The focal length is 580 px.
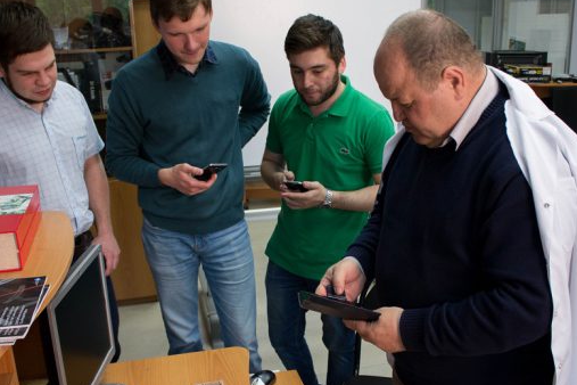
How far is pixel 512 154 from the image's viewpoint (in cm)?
109

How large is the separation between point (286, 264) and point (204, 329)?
1422mm

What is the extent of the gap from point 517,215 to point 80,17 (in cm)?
313

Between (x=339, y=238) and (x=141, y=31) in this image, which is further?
(x=141, y=31)

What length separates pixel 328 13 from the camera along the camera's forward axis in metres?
3.40

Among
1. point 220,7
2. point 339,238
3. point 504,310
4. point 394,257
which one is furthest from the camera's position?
point 220,7

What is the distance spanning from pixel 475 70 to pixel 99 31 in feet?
9.48

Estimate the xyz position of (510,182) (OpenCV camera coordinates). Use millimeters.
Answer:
(414, -18, 1070)

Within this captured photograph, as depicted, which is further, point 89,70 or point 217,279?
point 89,70

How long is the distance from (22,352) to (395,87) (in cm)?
106

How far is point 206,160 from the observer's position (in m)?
1.94

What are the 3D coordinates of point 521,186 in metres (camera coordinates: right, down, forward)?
(0.43, -0.01, 1.06)

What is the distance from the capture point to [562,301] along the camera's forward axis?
3.55 ft

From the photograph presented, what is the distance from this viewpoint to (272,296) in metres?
2.12

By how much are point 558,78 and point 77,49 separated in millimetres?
3890

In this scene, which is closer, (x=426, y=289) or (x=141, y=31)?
(x=426, y=289)

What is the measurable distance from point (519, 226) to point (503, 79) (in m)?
0.33

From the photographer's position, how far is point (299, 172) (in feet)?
6.67

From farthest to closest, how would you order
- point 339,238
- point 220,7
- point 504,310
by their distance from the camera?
1. point 220,7
2. point 339,238
3. point 504,310

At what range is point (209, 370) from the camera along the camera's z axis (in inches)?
60.0

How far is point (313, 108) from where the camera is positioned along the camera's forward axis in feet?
6.51

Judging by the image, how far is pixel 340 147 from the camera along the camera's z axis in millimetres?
1938

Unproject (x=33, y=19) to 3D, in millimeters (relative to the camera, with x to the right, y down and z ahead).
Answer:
(-699, -472, 1627)
